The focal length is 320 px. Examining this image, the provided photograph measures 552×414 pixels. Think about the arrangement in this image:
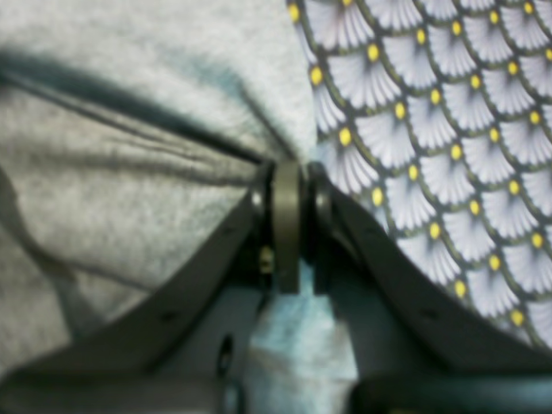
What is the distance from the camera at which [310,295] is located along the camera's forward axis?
0.109m

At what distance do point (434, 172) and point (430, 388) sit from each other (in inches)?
4.33

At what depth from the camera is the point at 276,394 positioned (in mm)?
108

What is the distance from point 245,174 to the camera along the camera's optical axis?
0.371 feet

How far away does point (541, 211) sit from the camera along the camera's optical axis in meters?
0.140

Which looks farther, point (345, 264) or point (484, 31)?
point (484, 31)

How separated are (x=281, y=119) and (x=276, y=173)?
2.4 cm

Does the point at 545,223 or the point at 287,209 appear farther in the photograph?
the point at 545,223

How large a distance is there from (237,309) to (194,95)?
0.073m

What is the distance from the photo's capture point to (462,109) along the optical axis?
0.134m

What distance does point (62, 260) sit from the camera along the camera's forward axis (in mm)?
101

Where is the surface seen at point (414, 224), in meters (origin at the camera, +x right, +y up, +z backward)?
(0.057, -0.007, -0.125)

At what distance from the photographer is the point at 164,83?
0.109 m

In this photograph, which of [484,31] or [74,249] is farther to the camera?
[484,31]

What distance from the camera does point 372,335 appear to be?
70 mm

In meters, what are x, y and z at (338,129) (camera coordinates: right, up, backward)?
(0.025, 0.030, -0.121)

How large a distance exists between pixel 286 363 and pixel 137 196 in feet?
0.245

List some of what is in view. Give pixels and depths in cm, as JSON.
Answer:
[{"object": "T-shirt", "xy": [106, 173], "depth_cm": 10.4}]
